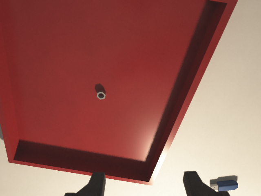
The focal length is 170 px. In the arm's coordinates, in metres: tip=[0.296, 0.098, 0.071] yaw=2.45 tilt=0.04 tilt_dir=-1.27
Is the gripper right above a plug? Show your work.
Plug: at (224, 185)
Where the gripper would land: (141, 109)
Offset right in the image ≈ 0.139 m
Offset up in the image ≈ -0.147 m
Image right, in the arm's axes = (cos(yaw), sin(yaw)) = (cos(2.45), sin(2.45)) = (-0.770, 0.638)
Image up, in the arm's axes = (-sin(yaw), cos(yaw)) = (-0.638, -0.770)
Move = offset right × image right + offset up × image up = 0.139 × (-0.770, 0.638) + (-0.147) × (-0.638, -0.770) = (-0.013, 0.202) m
Target = tip + move = (0.296, 0.098) + (-0.013, 0.202) = (0.283, 0.300) m
Length of the move = √((-0.013)² + 0.202²) = 0.202 m
Lined up (within 0.02 m)? 0.202 ≥ 0.02, so no
